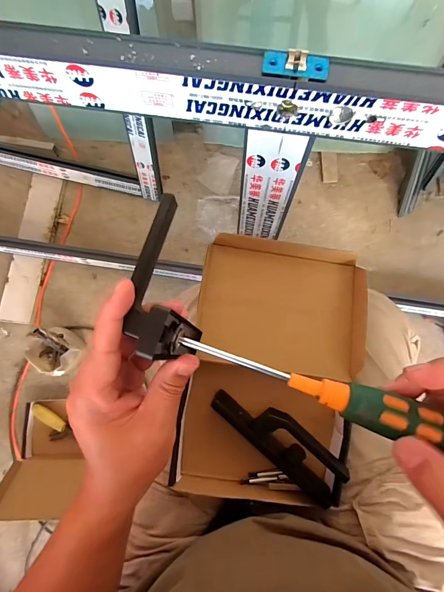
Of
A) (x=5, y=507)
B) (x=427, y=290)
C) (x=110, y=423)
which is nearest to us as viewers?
(x=110, y=423)

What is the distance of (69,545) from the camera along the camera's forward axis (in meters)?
0.26

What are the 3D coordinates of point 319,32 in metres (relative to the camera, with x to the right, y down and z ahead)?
(0.424, -1.143, 1.377)

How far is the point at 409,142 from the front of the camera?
1.043ft

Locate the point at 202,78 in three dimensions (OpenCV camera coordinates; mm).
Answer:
(-18, -198, 289)

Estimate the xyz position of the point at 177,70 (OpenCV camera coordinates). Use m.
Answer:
(-0.040, -0.205, 0.287)

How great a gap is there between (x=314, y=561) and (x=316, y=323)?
24.4 cm

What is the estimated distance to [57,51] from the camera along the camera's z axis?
0.30 metres

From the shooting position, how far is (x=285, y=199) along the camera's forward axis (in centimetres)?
45.6

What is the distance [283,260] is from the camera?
0.40m

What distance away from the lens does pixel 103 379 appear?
22.0 cm

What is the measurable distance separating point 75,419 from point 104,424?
0.02 m

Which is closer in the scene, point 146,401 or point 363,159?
point 146,401

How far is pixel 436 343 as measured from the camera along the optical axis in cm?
89.5

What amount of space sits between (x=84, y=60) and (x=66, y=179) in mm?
812

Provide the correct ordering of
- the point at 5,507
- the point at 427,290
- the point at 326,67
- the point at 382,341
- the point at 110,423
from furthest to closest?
1. the point at 427,290
2. the point at 5,507
3. the point at 382,341
4. the point at 326,67
5. the point at 110,423

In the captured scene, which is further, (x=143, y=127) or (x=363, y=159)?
(x=363, y=159)

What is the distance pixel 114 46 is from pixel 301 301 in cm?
32.6

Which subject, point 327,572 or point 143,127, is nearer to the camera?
point 327,572

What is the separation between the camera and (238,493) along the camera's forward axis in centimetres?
38.6

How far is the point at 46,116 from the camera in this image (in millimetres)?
1010

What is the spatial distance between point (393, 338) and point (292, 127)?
282mm

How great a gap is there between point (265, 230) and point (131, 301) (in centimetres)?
38.1
